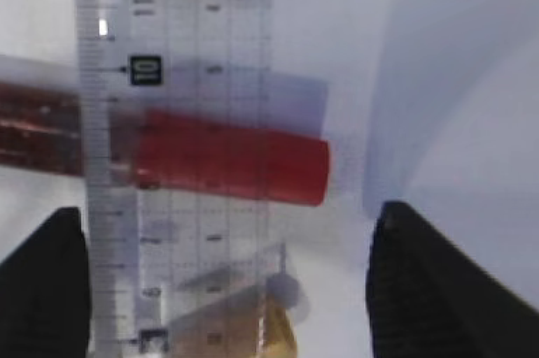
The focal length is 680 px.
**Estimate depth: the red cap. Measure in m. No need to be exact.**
approx. 0.12 meters

